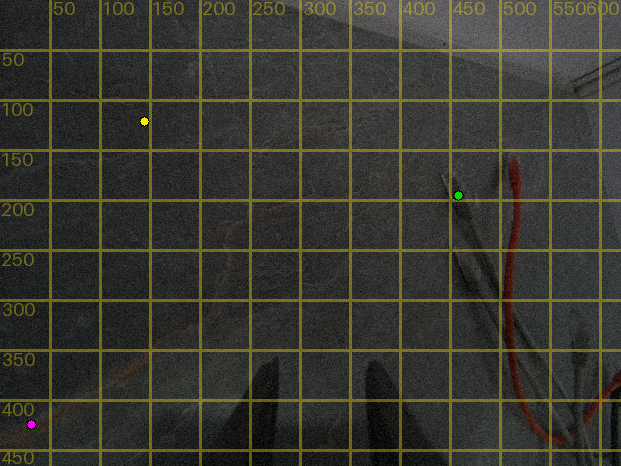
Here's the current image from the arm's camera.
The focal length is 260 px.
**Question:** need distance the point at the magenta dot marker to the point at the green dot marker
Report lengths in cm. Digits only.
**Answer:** 27.2

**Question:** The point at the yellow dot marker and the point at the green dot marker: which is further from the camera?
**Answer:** point at the green dot marker

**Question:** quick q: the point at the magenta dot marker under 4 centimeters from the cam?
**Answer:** Nope

